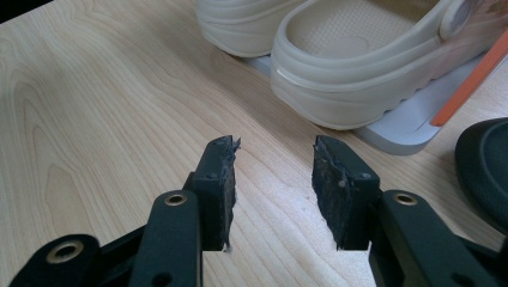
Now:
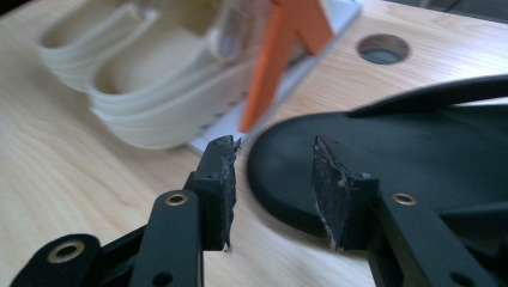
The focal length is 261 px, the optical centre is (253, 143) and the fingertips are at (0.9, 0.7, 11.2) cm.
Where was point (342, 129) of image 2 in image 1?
out of view
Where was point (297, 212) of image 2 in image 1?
out of view
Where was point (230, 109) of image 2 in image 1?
[413, 97]
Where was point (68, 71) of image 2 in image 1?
[226, 26]
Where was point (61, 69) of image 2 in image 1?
[218, 24]
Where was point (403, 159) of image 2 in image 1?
out of view
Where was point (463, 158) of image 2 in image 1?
out of view
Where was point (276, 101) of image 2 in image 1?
[470, 95]
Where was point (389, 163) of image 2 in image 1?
out of view
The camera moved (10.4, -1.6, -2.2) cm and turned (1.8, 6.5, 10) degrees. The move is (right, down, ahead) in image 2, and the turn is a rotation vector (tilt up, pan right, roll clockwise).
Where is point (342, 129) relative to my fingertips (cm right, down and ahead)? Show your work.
In image 1: out of view, so can't triangulate
Depth ≈ 17.6 cm
Right of the camera = (x - centre x) * depth / focal length = (342 - 253) * 17.6 / 261 = 6.0 cm
Down from the camera = (y - centre y) * depth / focal length = (129 - 143) * 17.6 / 261 = -0.9 cm
From the fingertips = (right, down, depth) - fingertips = (6.0, -0.9, 17.6) - (0.9, 0.7, 11.2) = (5.1, -1.6, 6.4) cm
Would the fingertips close on that exact spot? no
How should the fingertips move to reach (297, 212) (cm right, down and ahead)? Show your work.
In image 1: out of view, so can't triangulate
Depth ≈ 15.1 cm
Right of the camera = (x - centre x) * depth / focal length = (297 - 253) * 15.1 / 261 = 2.5 cm
Down from the camera = (y - centre y) * depth / focal length = (212 - 143) * 15.1 / 261 = 4.0 cm
From the fingertips = (right, down, depth) - fingertips = (2.5, 4.0, 15.1) - (0.9, 0.7, 11.2) = (1.6, 3.3, 3.9) cm
Would the fingertips close on that exact spot? no
